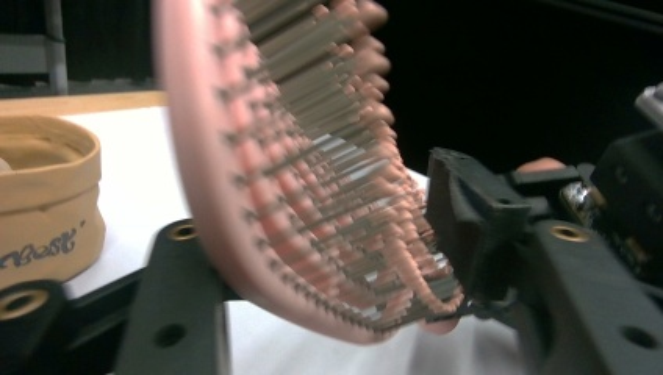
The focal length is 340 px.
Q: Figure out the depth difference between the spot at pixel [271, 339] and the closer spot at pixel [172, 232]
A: 126 mm
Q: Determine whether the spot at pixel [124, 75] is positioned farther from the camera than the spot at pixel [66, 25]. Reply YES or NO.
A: YES
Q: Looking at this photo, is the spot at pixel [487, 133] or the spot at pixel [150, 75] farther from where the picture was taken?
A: the spot at pixel [150, 75]
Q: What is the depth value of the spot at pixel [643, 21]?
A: 768 mm
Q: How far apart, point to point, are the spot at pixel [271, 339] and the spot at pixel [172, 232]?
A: 150 mm
